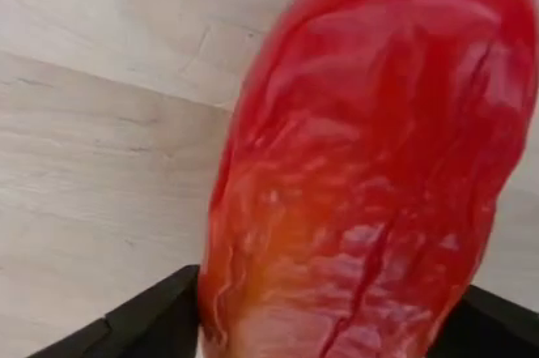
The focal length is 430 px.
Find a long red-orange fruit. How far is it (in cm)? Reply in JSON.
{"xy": [374, 146], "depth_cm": 6.7}
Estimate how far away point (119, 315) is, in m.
0.07
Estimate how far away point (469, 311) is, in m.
0.08
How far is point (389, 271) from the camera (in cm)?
7.5
